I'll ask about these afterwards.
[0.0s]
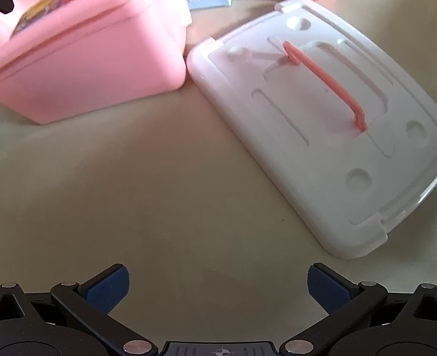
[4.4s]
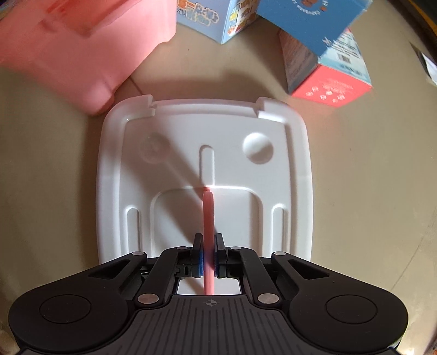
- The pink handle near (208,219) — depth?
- 13.5cm
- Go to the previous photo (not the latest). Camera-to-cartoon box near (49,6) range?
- 20.8cm
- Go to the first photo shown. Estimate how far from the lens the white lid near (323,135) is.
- 22.9cm
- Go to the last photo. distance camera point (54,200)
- 17.4cm
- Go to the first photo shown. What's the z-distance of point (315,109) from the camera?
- 23.9cm
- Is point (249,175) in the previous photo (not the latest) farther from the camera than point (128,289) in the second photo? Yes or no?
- yes
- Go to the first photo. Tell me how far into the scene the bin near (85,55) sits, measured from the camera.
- 21.1cm
